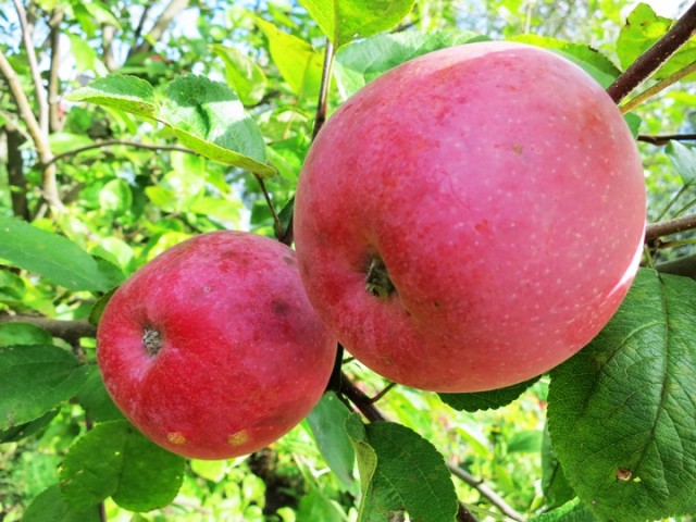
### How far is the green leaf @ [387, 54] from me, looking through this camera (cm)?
30.4 cm

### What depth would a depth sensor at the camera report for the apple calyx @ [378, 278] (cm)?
20.9 cm

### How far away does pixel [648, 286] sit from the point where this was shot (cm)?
25.0 cm

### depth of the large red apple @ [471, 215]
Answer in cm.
19.0 cm

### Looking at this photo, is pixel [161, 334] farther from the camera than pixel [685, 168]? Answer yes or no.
no

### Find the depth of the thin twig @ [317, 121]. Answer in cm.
27.6 cm

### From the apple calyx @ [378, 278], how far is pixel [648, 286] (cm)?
8.4 cm

